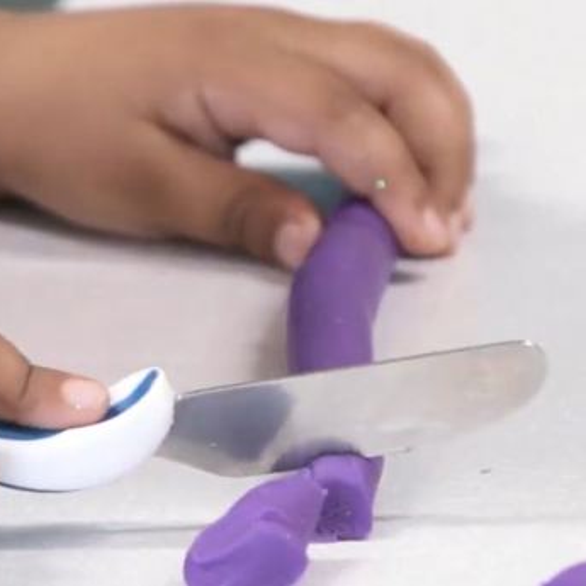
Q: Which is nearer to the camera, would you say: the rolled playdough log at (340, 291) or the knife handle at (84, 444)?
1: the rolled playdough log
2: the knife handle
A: 2: the knife handle
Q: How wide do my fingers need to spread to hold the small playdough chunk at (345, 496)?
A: 1.4 cm
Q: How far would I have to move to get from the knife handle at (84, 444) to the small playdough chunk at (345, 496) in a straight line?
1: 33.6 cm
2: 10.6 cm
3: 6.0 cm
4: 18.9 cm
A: 3: 6.0 cm
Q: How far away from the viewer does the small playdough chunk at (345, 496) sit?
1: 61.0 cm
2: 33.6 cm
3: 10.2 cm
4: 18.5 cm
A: 1: 61.0 cm
